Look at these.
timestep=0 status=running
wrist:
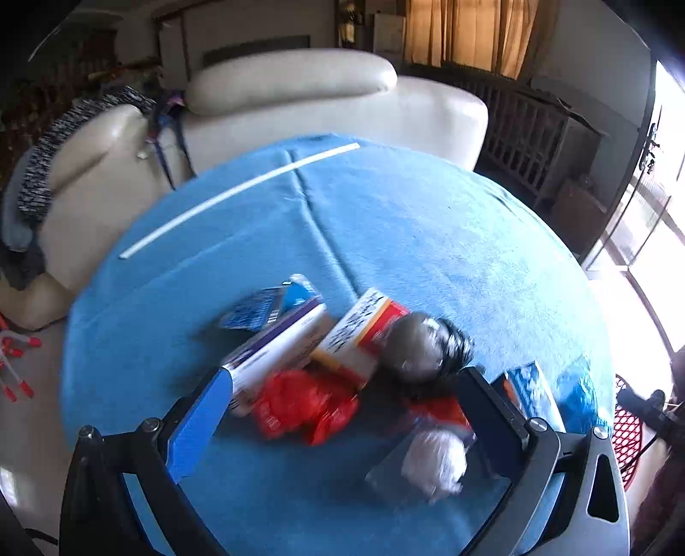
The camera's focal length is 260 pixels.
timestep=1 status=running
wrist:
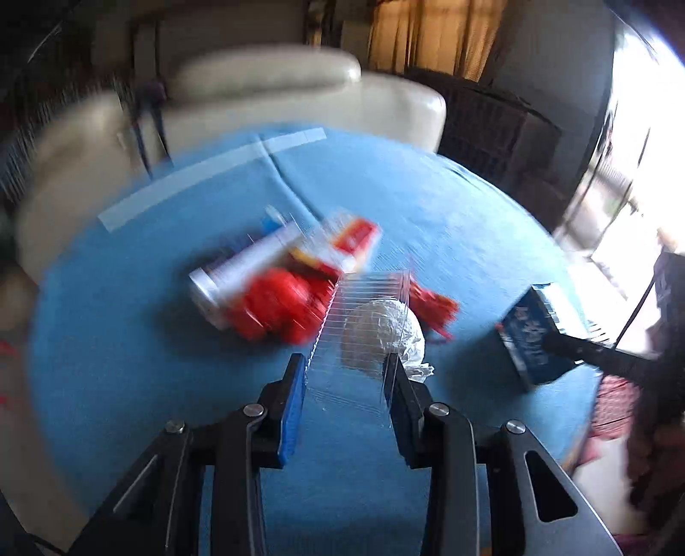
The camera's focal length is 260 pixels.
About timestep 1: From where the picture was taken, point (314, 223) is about thirty-one centimetres away.
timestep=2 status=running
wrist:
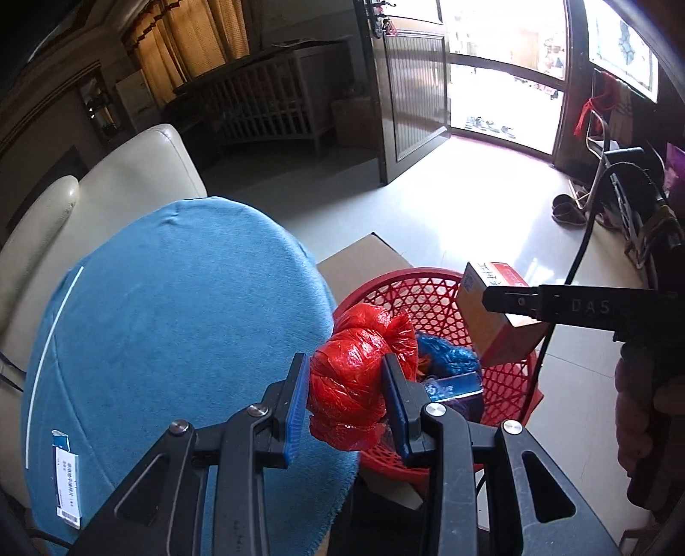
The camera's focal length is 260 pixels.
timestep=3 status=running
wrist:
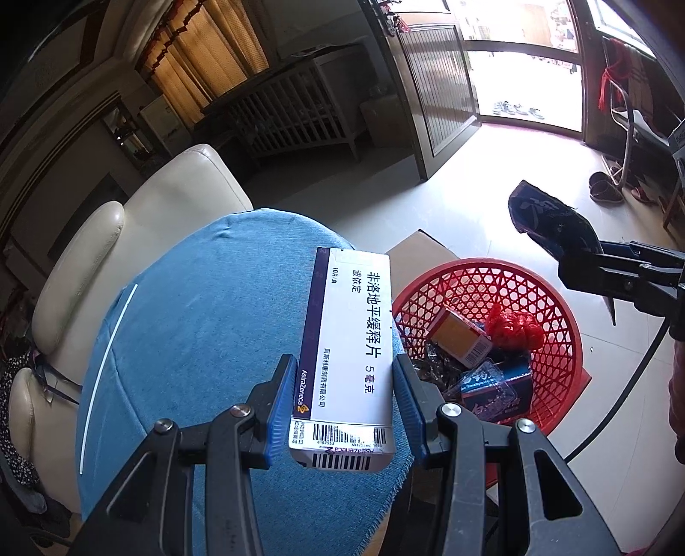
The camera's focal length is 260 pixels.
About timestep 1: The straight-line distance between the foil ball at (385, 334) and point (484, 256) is twenty-six centimetres.
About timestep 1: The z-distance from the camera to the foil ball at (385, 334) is twelve centimetres.
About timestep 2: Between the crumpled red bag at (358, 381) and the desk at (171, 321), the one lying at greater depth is the desk.
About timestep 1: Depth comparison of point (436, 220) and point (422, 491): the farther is point (436, 220).
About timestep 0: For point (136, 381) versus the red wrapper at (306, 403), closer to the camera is the red wrapper at (306, 403).
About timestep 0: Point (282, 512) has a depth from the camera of fifteen centimetres.
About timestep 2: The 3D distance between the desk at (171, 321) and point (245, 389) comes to fifteen centimetres.
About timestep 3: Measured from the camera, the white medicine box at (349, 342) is thirteen centimetres away.
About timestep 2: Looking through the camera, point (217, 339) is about twenty-five centimetres away.
